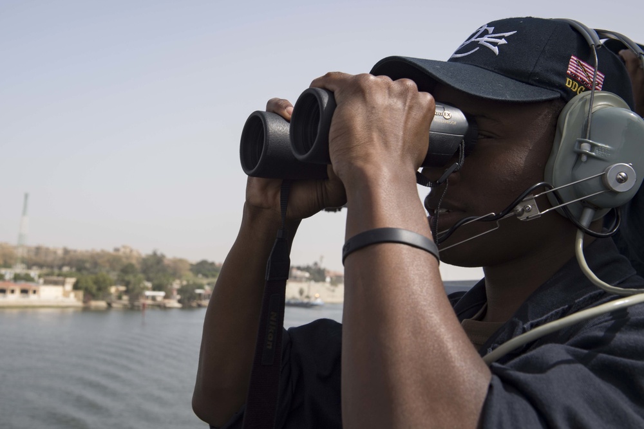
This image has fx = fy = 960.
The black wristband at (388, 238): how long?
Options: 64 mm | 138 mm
64 mm
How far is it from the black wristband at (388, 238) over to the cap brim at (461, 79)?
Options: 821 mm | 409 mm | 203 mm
203 mm
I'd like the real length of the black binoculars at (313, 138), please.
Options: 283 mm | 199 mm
199 mm
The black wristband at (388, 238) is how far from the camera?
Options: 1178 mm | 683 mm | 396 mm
683 mm
